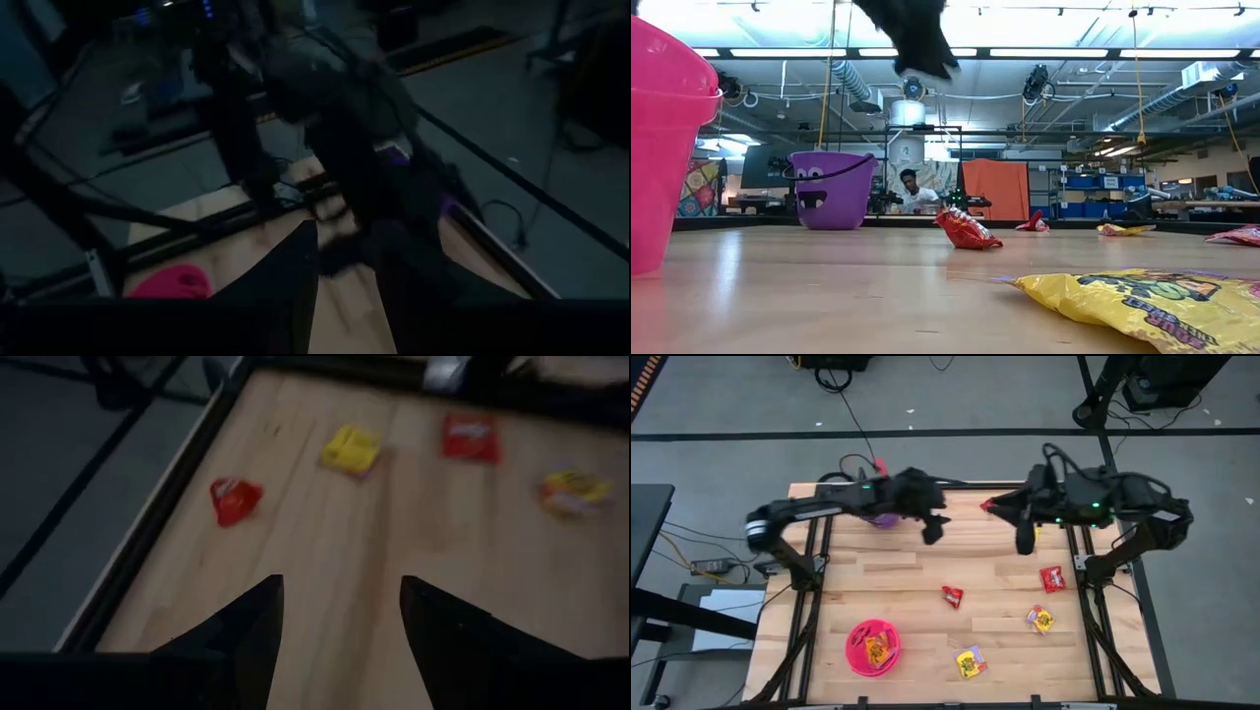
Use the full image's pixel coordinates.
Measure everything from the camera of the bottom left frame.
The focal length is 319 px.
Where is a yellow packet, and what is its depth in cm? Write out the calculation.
Pixel: (351, 449)
Endpoints: (330, 440), (373, 462)
Apparent span = √((373 − 330)² + (462 − 440)²) = 48 px
Real span ≈ 6.9 cm
Depth = focal length × real span ÷ apparent span = 319 × 6.9 ÷ 48 = 45.9 cm
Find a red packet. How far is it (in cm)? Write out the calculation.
Pixel: (234, 499)
Endpoints: (212, 505), (262, 494)
Apparent span = √((262 − 212)² + (505 − 494)²) = 51 px
Real span ≈ 6.3 cm
Depth = focal length × real span ÷ apparent span = 319 × 6.3 ÷ 51 = 39.4 cm
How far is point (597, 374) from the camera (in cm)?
51.9
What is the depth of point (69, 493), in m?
1.40
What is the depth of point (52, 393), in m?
1.70
